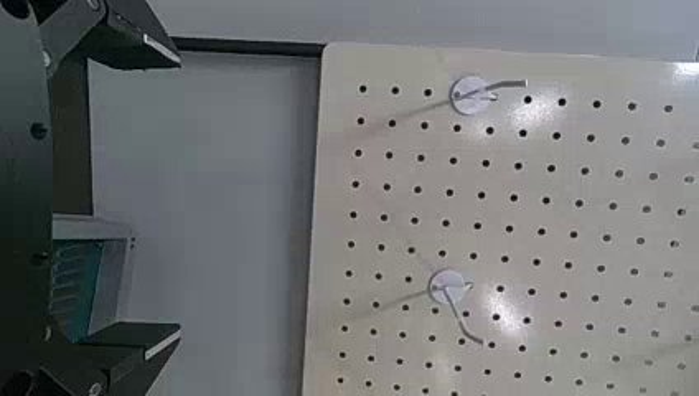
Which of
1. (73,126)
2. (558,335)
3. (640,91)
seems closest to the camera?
(640,91)

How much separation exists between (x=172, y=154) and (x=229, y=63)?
11.4cm

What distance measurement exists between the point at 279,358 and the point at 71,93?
364 millimetres

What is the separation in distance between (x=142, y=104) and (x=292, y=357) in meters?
0.319

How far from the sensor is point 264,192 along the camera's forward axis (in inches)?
14.85

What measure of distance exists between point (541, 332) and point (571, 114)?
20.4 cm

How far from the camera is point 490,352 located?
349 millimetres

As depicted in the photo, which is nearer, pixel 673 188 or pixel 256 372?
pixel 673 188

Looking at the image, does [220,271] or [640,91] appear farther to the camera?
[220,271]

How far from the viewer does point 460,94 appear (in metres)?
0.314

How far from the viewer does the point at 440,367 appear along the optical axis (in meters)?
0.356

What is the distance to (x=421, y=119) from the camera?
1.055 feet

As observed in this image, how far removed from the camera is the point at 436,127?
321mm

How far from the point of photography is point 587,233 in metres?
0.323

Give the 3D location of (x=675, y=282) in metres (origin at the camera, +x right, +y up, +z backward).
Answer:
(0.294, -0.074, -0.323)

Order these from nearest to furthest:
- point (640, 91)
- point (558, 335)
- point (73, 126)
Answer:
point (640, 91) < point (558, 335) < point (73, 126)

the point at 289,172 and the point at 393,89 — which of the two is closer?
the point at 393,89

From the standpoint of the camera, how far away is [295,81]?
0.356m

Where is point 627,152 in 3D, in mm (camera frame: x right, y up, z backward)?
(241, 44, -310)

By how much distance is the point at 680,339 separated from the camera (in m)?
0.330

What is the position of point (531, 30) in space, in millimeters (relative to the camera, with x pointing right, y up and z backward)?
(167, 160, -330)

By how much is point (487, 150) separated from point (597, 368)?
9.36 inches

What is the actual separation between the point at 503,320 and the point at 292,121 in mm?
285
